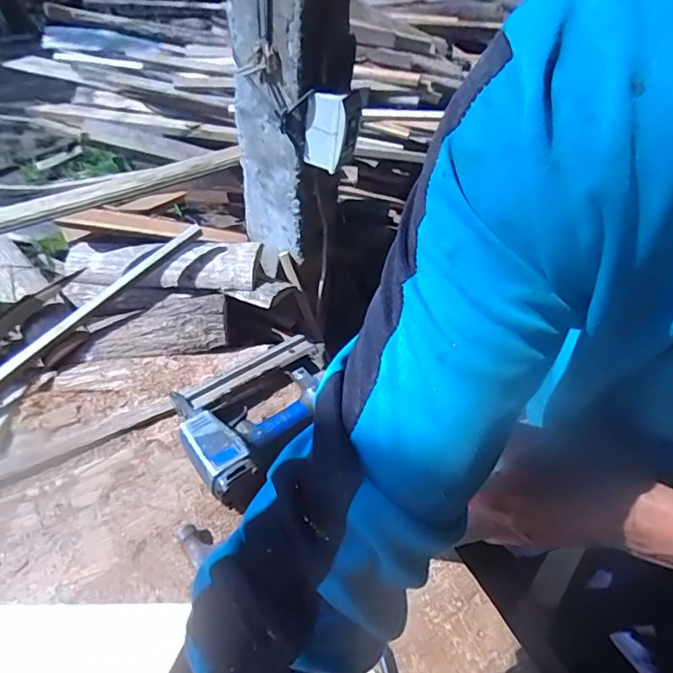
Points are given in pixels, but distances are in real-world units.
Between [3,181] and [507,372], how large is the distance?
1.988m

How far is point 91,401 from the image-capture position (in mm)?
904

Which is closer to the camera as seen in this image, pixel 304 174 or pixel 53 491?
pixel 53 491

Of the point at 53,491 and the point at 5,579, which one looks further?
the point at 53,491

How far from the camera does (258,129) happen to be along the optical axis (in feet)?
2.919

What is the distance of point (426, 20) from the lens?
6.077 ft

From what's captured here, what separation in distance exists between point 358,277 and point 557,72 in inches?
45.63

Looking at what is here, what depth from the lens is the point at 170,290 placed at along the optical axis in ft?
3.429

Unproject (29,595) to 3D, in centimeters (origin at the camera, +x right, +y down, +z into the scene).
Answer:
(-30.4, 25.6, 48.6)

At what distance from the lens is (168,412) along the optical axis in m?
0.639

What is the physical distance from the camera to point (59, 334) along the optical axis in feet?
3.021

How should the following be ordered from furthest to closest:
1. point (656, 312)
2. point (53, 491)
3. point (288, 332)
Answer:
point (288, 332) > point (53, 491) > point (656, 312)

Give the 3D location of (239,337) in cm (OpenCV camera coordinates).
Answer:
(-20.5, 0.2, 103.6)

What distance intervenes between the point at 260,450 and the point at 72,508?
217mm

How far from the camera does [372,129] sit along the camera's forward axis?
50.88 inches

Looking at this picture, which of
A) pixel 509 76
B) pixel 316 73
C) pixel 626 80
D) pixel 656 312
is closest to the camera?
pixel 626 80

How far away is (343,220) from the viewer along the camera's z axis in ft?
4.089

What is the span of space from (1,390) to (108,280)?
291 mm

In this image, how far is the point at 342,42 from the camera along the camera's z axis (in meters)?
0.823

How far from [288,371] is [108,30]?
1544 millimetres

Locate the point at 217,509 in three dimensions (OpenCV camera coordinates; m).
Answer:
(-0.132, 0.192, 0.546)

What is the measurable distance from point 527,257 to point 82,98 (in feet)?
5.037

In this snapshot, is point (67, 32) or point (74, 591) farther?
point (67, 32)
